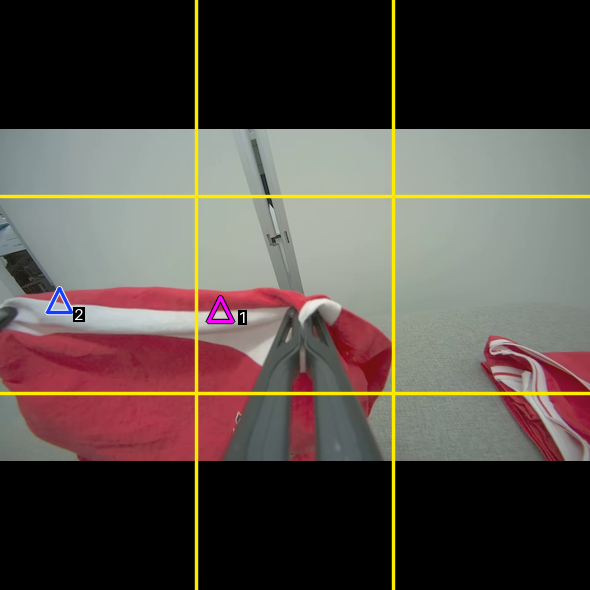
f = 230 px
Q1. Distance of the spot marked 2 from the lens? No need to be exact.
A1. ~15 centimetres.

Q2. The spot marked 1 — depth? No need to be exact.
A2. ~12 centimetres.

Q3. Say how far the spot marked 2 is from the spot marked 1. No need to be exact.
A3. ~12 centimetres.

